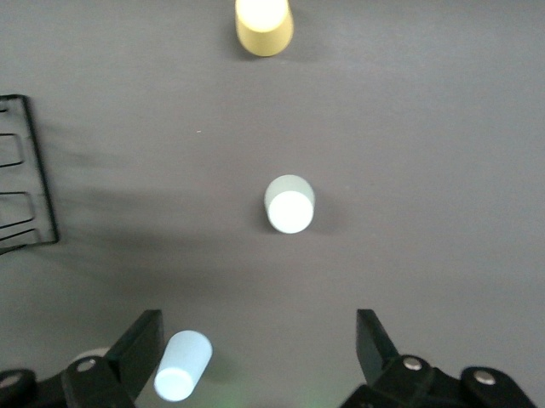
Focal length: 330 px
**Question:** how far between the spot at pixel (449, 359) and the spot at pixel (414, 157)
In cm, please. No need to be exact. Answer in a sentence.
**Answer:** The distance is about 35 centimetres.

**Question:** Please give distance of the spot at pixel (49, 90) from the spot at pixel (54, 311). In cm, please. No need to be exact. Tell me briefly.
**Answer:** About 36 centimetres apart.

**Question:** Between the spot at pixel (414, 157) and the spot at pixel (501, 384), which is at greater depth? Answer in a sentence.
**Answer:** The spot at pixel (414, 157) is the more distant one.

**Question:** Estimate the distance between the camera and the spot at pixel (49, 90). In cm, please. No need to be exact. Tell me briefly.
**Answer:** Around 47 centimetres.

